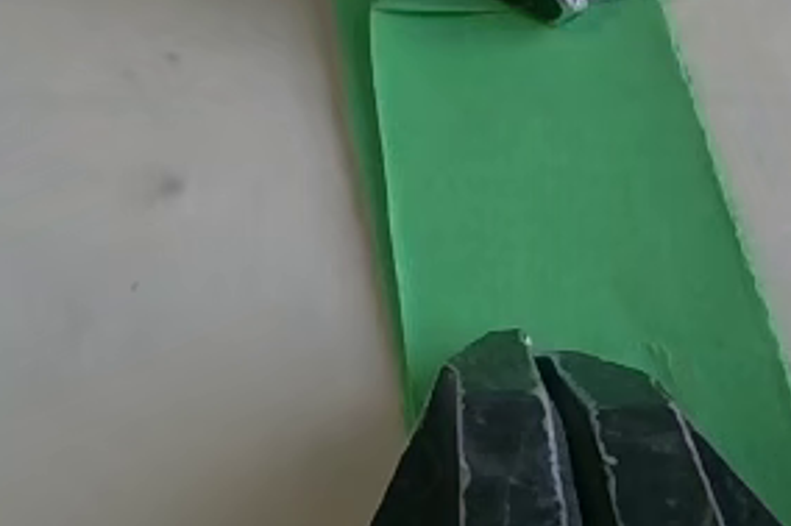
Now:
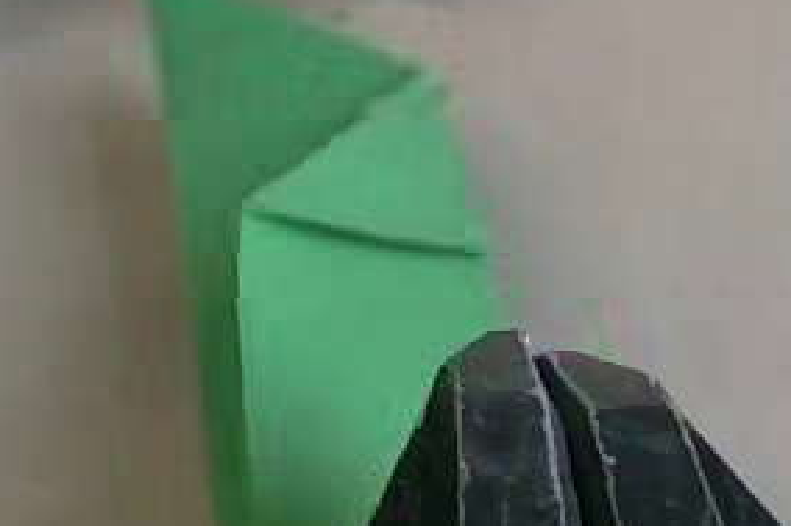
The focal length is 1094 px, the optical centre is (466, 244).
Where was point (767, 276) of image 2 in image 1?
out of view
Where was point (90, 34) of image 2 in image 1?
out of view
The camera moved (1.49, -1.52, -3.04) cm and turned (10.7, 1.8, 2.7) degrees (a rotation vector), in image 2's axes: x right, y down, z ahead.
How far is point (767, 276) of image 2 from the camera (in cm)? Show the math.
Match in image 1: out of view, so can't triangulate
Estimated depth ≈ 16.6 cm
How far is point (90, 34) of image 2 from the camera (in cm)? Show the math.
Match in image 1: out of view, so can't triangulate
Estimated depth ≈ 20.1 cm
